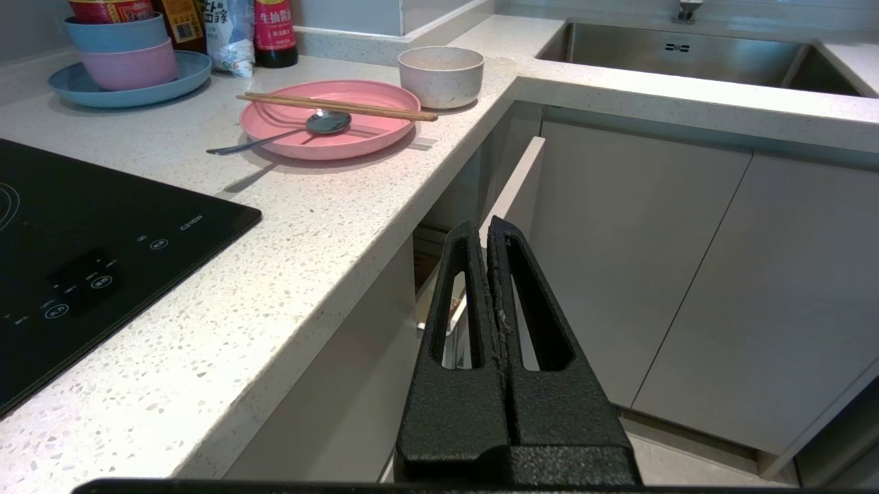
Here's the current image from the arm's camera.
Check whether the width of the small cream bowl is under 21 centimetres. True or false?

True

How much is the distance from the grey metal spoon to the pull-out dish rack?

Around 28 centimetres

